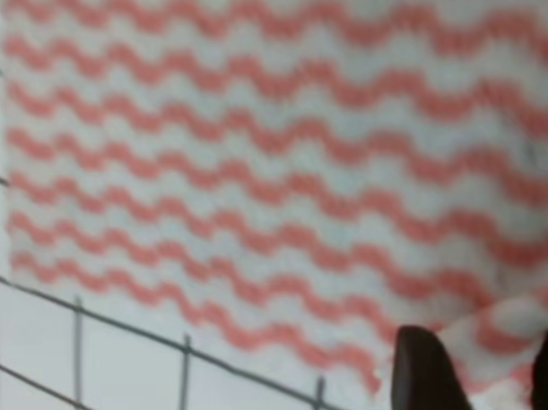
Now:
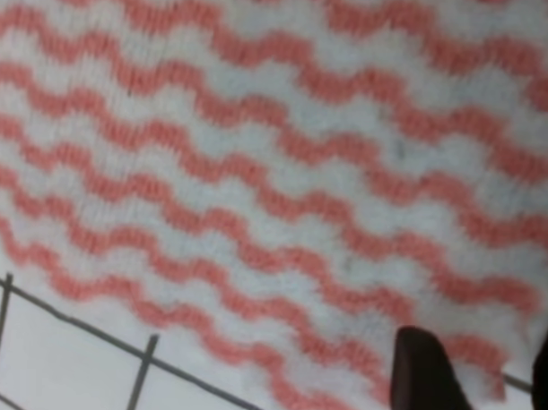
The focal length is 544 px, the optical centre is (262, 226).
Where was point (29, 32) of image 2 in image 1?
[181, 124]
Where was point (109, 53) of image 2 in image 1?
[246, 124]
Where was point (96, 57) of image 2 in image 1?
[236, 130]
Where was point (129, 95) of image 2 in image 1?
[268, 157]
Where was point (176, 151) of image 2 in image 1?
[315, 198]
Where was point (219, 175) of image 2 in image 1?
[357, 212]
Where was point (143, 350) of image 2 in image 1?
[313, 396]
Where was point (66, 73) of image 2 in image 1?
[214, 151]
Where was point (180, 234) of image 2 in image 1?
[330, 275]
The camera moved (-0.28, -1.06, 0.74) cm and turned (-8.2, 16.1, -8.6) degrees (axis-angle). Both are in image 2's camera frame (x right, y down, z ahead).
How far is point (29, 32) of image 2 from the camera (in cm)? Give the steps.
Match in image 1: (181, 124)
Lens distortion: small
Corrected for the turn = (181, 124) rotated by (8.2, -16.1, 8.6) degrees = (32, 3)
Parallax in y = 3 − 32 = -29 px
Pixels from centre = 3 − 226 = -223 px
Depth = (focal length × move down − pixels from centre × move ahead) ÷ parallax = (544 × (-1.06) − (-223) × 0.74) ÷ (-29) = (-576.64 − (-165.02)) ÷ (-29) = -411.62 ÷ (-29) = 14.2 cm
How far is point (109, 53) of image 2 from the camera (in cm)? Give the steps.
Match in image 1: (246, 124)
Lens distortion: small
Corrected for the turn = (246, 124) rotated by (8.2, -16.1, 8.6) degrees = (107, 20)
Parallax in y = 20 − 53 = -33 px
Pixels from centre = 20 − 226 = -206 px
Depth = (focal length × move down − pixels from centre × move ahead) ÷ parallax = (544 × (-1.06) − (-206) × 0.74) ÷ (-33) = (-576.64 − (-152.44)) ÷ (-33) = -424.2 ÷ (-33) = 12.9 cm
